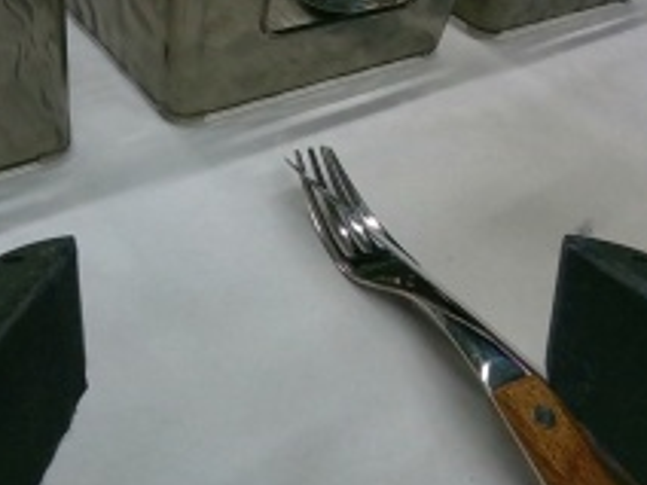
Q1. Given the point at x=566, y=343 and the point at x=642, y=80, return the one closer to the camera.
1. the point at x=642, y=80
2. the point at x=566, y=343
A1. 2

Q2. Tell me the distance between the camera and the point at x=337, y=452.
1. 16.7 cm
2. 28.2 cm
3. 9.9 cm
4. 47.7 cm
A2. 1

Q3. Along the viewing direction, how far away is the point at x=221, y=318?
1. 8.6 cm
2. 18.8 cm
3. 4.0 cm
4. 1.8 cm
A3. 2

Q4. Depth estimate for the point at x=560, y=449, please.
1. 15.9 cm
2. 5.9 cm
3. 9.7 cm
A4. 1

Q5. How far is it from the point at x=560, y=449 over to the point at x=4, y=327?
1. 7.7 cm
2. 13.3 cm
3. 2.6 cm
4. 4.5 cm
A5. 2

Q6. depth from camera for the point at x=337, y=205
1. 36.7 cm
2. 22.5 cm
A6. 2

Q7. Could you estimate how far the point at x=4, y=327 is from the camera?
1. 3.5 cm
2. 12.7 cm
3. 6.7 cm
4. 24.0 cm
A7. 3

